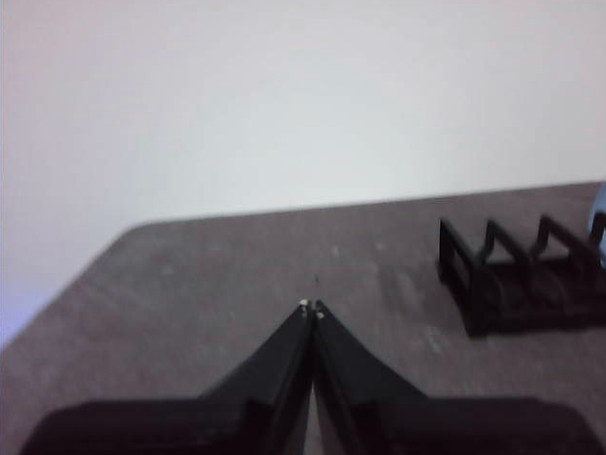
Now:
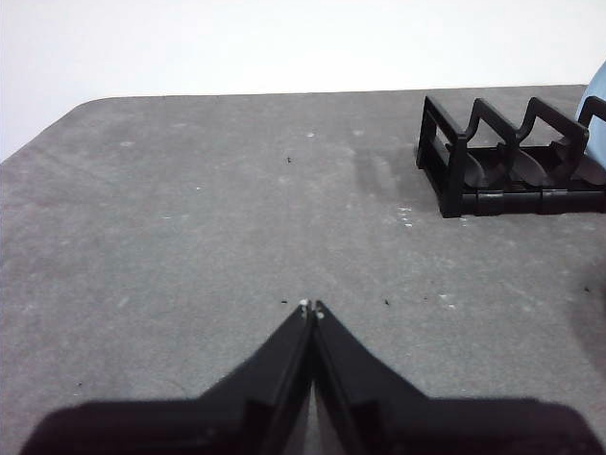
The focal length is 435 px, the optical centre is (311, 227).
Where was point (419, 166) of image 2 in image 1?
[441, 282]
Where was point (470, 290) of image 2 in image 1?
hidden
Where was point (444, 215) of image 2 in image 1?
[470, 335]
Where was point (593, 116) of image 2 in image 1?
[605, 229]
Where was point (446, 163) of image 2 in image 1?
[466, 284]
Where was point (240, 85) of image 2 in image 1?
[269, 203]
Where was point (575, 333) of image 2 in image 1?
out of view
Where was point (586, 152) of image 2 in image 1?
[604, 264]
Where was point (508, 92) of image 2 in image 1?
[523, 197]
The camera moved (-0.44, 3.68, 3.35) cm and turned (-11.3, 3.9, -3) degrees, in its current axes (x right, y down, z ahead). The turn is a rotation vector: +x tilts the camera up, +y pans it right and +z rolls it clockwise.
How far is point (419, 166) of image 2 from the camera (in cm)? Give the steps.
Same point in image 1: (441, 282)
Lens distortion: small
Without the rotation = (441, 282) rotated by (11.3, -3.9, 3) degrees = (408, 201)
Parallax in y = 201 − 166 = 35 px
Pixels from centre = 201 − 227 = -26 px
Depth = (focal length × move down − pixels from centre × move ahead) ÷ parallax = (435 × 3.68 − (-26) × 3.35) ÷ 35 = (1600.8 − (-87.1)) ÷ 35 = 1687.9 ÷ 35 = 48.2 cm
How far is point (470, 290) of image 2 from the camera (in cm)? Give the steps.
Same point in image 1: hidden, so can't triangulate
Depth ≈ 31.3 cm
